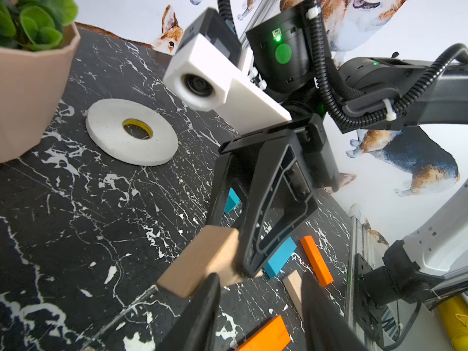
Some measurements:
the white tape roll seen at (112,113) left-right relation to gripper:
left
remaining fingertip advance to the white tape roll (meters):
0.22
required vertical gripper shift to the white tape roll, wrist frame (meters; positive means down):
-0.03
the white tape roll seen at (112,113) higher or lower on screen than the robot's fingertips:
higher
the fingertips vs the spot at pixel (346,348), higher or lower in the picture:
higher
